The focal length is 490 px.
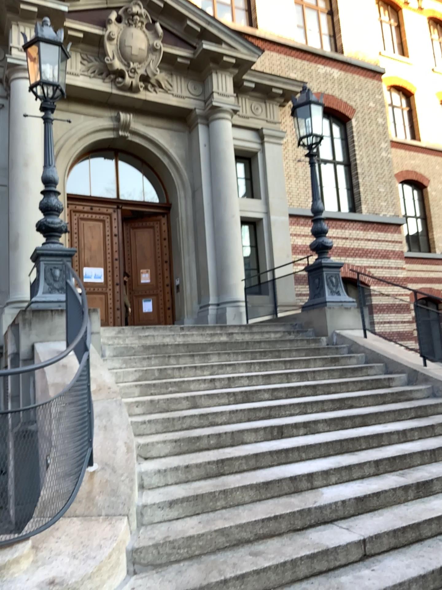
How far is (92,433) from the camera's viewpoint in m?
3.71

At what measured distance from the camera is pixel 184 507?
3.33 m

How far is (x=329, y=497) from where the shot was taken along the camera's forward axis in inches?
139

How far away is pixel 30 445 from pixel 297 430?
2.60m

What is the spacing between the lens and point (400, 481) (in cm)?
384

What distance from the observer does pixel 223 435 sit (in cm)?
430

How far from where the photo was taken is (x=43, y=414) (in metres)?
2.73

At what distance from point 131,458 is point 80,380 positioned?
0.68 meters

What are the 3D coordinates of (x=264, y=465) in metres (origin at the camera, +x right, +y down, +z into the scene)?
(0.36, 1.42, 3.94)

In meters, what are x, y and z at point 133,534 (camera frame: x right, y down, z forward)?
(-0.52, 1.47, 2.94)

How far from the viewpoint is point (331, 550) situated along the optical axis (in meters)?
3.06

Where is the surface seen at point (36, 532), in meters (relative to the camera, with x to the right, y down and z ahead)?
(-1.03, 1.37, 2.75)

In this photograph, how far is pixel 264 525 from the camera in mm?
3193

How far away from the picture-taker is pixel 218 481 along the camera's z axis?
353cm
